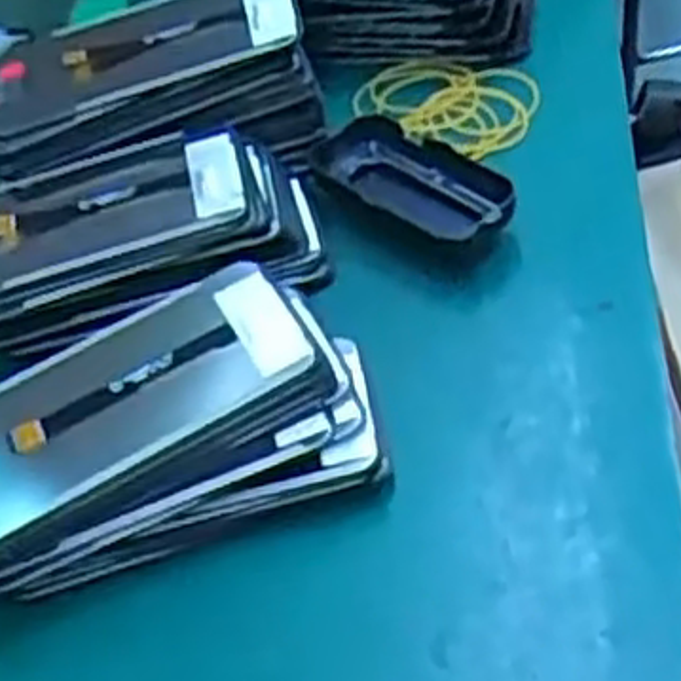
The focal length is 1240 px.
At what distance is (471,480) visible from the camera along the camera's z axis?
1.660ft

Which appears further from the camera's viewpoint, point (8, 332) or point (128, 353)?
point (8, 332)

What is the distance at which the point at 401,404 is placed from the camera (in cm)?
53.1

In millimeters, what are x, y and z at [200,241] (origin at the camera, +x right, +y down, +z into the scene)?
(-63, -45, 569)

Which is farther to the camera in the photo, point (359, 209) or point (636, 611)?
point (359, 209)

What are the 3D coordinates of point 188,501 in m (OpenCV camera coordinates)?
(-0.058, 0.062, 0.492)

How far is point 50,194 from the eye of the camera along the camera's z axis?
612 millimetres

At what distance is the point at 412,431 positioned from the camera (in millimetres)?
521

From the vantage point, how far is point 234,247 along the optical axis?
576 mm

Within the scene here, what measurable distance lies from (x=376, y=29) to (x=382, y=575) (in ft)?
1.132

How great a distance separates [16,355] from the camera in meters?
0.592

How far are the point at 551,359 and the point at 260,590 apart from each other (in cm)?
16.4

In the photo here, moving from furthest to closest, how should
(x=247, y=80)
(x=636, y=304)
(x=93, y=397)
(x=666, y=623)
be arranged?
(x=247, y=80), (x=636, y=304), (x=93, y=397), (x=666, y=623)

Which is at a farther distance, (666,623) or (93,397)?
(93,397)

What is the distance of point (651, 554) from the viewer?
1.550 feet

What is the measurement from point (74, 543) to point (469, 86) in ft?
1.127

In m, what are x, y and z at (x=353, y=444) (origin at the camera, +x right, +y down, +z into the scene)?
(0.006, 0.042, 0.501)

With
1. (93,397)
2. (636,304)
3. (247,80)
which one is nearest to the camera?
(93,397)

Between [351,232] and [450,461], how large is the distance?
148 millimetres

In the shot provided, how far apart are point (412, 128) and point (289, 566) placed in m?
0.273

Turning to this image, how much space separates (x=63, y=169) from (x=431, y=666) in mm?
307

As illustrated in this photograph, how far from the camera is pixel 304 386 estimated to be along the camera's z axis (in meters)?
0.494

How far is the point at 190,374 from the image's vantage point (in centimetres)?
49.9
